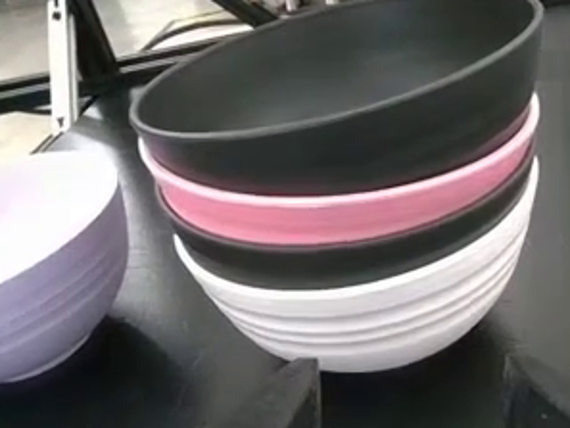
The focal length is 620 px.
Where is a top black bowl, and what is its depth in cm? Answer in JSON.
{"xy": [329, 83], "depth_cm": 29.8}
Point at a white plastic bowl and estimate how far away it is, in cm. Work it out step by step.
Location: (371, 327)
Edges: (227, 315), (518, 253)
Size in the image = sqrt((518 - 227)**2 + (315 - 253)**2) = 298 px
True size ~ 11.0 cm
Distance = focal length * true size / size in the image = 620 * 11.0 / 298 = 22.9 cm
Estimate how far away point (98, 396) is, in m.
0.300
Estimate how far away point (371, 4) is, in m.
0.288
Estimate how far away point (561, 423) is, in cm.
8.1
